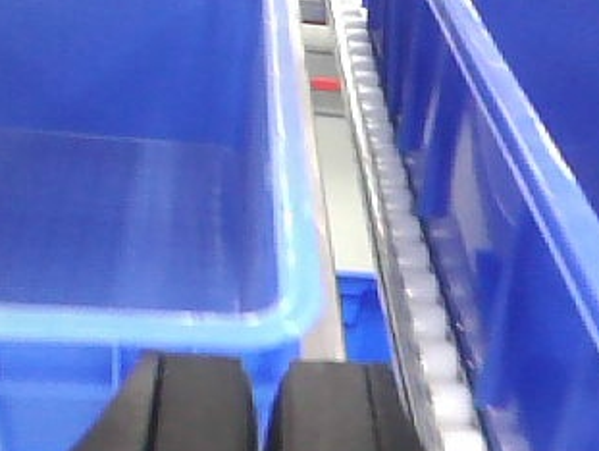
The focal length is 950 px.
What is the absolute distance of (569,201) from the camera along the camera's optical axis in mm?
410

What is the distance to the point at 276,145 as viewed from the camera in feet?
1.41

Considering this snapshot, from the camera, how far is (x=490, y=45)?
1.806 ft

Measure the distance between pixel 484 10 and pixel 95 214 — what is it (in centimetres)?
32.9

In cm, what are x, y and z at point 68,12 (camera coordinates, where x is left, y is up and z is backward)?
(16.4, 15.2, -66.4)

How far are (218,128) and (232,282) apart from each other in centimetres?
16.6

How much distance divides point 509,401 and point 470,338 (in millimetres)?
82

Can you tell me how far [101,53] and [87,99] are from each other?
0.04 meters

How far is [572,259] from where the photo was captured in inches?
14.98

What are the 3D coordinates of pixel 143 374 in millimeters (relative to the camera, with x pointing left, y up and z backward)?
(19, -18, -114)

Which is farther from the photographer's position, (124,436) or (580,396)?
(580,396)

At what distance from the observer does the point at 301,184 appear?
401mm

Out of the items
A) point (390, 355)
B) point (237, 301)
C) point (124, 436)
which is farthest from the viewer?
point (390, 355)

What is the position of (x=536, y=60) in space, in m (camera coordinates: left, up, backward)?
(-0.182, 0.127, -0.746)

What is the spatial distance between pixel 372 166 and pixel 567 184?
1.234 feet

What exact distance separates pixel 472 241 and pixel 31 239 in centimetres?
27.9

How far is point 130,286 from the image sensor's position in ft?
1.91

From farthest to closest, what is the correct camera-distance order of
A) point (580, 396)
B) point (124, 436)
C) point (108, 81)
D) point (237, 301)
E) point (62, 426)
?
point (108, 81) > point (237, 301) > point (580, 396) > point (62, 426) > point (124, 436)

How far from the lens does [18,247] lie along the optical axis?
1.962 feet

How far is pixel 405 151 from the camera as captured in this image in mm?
771

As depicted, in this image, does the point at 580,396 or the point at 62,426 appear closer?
the point at 62,426

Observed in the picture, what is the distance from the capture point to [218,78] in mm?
698

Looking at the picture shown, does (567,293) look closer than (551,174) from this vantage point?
Yes
